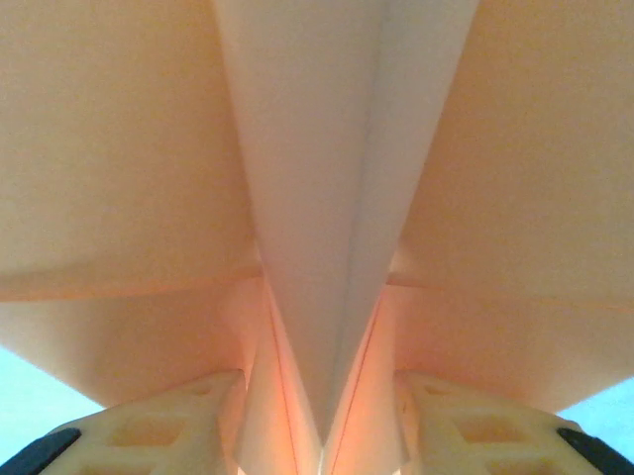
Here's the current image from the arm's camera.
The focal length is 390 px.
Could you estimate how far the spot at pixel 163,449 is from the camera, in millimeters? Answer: about 59 millimeters
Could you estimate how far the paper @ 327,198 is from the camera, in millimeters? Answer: about 71 millimeters
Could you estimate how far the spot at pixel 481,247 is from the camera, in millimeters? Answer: about 76 millimeters
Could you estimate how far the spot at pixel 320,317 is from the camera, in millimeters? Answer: about 78 millimeters
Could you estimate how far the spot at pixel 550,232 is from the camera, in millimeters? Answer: about 73 millimeters
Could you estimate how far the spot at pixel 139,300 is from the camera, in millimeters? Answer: about 73 millimeters
